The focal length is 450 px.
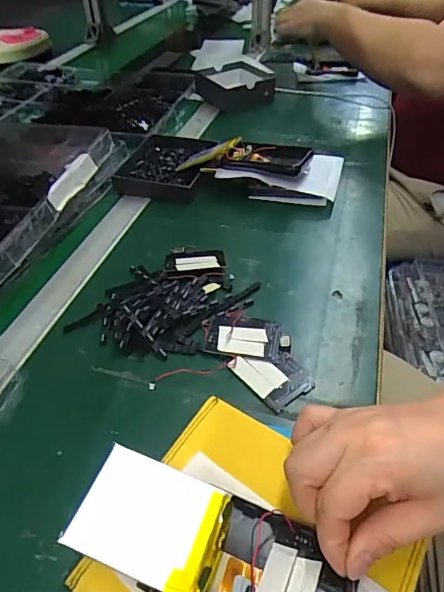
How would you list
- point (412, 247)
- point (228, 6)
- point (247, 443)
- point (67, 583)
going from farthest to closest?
point (228, 6) → point (412, 247) → point (247, 443) → point (67, 583)

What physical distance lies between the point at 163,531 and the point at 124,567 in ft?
0.087

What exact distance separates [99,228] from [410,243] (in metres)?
0.642

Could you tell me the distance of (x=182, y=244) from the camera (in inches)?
20.11

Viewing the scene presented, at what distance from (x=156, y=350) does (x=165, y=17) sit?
1.813 m

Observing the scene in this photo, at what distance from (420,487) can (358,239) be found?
0.335 metres

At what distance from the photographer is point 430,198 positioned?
33.13 inches

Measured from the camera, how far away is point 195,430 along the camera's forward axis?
1.088 feet

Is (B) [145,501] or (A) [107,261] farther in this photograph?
(A) [107,261]

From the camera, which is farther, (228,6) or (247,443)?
(228,6)

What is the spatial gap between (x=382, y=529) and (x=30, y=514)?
22.0cm

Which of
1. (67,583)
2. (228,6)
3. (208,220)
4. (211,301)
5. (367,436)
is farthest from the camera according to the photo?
(228,6)

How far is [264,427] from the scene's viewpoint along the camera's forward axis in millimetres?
335

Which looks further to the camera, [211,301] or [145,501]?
[211,301]

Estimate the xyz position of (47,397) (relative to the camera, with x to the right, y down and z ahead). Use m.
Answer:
(-0.143, 0.083, 0.366)

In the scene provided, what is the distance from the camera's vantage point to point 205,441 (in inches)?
12.83

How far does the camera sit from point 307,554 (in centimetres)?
26.6

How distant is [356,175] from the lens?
0.631 meters

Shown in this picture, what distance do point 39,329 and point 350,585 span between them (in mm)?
335

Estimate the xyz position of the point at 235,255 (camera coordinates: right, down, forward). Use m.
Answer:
(0.014, -0.045, 0.496)

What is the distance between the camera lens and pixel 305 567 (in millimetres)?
261

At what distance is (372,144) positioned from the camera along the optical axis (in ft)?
2.391

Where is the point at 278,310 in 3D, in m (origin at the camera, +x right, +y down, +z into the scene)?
(0.054, 0.014, 0.427)
